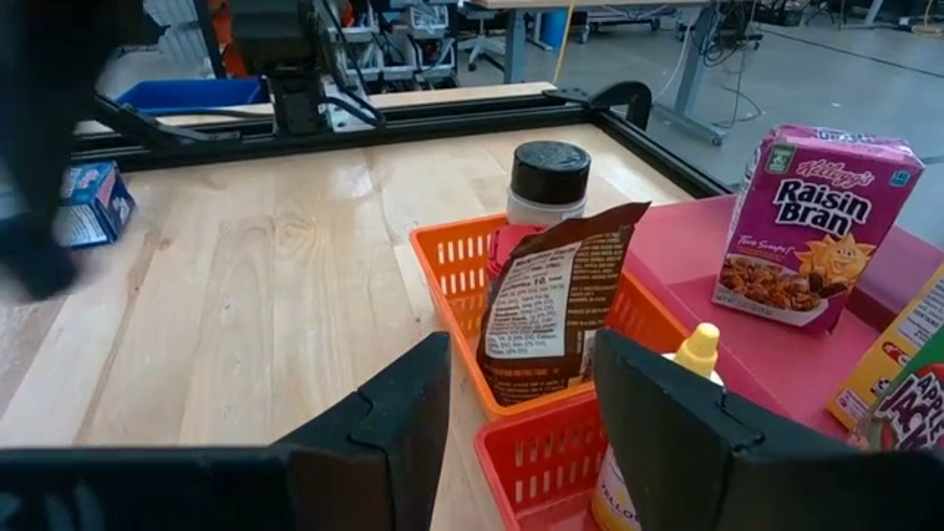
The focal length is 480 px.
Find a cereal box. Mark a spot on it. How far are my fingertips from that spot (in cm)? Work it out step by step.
Where the fingertips would meet: at (519, 348), depth ≈ 10.9 cm
Cereal box: at (831, 177), depth ≈ 26.3 cm
Forward = object depth - fingertip depth = 26.3 - 10.9 = 15.4 cm
Right of the fingertips ≈ 18.9 cm
Down from the fingertips ≈ -6.9 cm
Distance = sqrt(forward^2 + right^2 + down^2) = sqrt(15.4^2 + 18.9^2 + (-6.9)^2) = 25.3 cm
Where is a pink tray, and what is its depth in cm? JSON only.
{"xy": [785, 366], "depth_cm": 29.4}
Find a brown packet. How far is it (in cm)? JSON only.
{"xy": [552, 295], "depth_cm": 22.2}
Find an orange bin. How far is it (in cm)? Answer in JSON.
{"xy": [450, 245], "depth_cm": 32.2}
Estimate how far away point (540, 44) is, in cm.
364.5
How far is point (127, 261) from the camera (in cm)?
37.3
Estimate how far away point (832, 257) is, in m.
0.283
